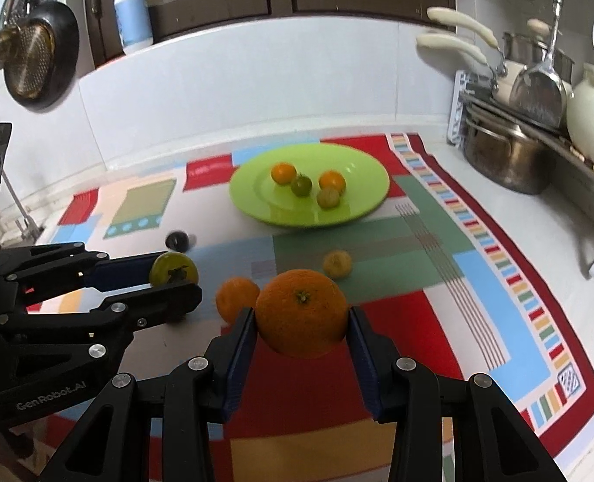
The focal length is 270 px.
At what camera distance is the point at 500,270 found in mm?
233

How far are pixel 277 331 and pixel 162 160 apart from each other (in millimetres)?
449

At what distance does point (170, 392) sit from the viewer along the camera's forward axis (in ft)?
0.201

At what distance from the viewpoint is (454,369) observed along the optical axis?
169mm

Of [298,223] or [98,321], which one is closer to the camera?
[98,321]

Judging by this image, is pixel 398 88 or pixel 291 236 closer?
pixel 291 236

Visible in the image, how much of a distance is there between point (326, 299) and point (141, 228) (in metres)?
0.333

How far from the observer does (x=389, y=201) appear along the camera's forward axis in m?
0.338

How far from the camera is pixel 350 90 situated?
41.6cm

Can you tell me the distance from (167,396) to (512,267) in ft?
1.093

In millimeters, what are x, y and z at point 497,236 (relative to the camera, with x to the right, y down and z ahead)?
(256, -6, 272)

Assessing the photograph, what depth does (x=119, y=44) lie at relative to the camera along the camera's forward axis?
32.3 centimetres

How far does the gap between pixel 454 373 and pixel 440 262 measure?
0.397 feet

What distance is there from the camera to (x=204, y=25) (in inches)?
13.66

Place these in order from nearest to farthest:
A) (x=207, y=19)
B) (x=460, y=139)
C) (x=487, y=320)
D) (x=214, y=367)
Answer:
(x=214, y=367)
(x=487, y=320)
(x=207, y=19)
(x=460, y=139)

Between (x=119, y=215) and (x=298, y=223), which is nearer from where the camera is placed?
(x=298, y=223)

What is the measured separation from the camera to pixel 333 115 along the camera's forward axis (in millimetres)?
446

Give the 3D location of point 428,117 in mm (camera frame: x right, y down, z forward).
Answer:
(267, -252, 459)

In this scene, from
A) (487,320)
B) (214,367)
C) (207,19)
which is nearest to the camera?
(214,367)

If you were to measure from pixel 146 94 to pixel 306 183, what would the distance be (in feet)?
1.080

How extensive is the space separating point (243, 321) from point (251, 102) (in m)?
0.412

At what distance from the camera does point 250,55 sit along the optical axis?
0.354 meters

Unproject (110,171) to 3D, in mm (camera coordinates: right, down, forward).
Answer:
(-371, -139, 428)
